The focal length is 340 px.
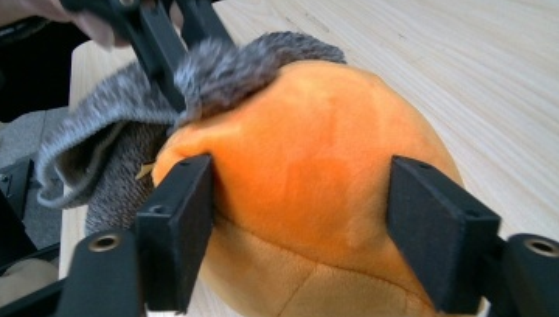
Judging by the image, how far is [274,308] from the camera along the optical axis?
0.321ft

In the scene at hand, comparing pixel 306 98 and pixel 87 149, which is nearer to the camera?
pixel 306 98

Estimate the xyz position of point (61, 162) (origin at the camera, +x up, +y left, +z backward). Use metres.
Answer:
(-0.002, 0.094, -0.142)

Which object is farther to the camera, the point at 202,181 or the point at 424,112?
the point at 424,112

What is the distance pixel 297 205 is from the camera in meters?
0.091

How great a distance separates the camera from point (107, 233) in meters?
0.064

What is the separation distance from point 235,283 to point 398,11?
1.267ft

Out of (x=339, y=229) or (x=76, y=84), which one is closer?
(x=339, y=229)

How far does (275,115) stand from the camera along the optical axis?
3.66 inches

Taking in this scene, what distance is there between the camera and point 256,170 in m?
0.090

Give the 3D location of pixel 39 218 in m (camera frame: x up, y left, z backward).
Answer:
(-0.201, 0.805, -1.098)

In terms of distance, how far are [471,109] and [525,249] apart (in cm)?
23.6

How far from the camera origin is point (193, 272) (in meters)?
0.076

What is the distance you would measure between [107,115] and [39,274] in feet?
0.812

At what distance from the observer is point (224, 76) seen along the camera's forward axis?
9.5cm

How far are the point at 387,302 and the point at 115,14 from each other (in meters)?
0.135

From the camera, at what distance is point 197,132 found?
0.096m
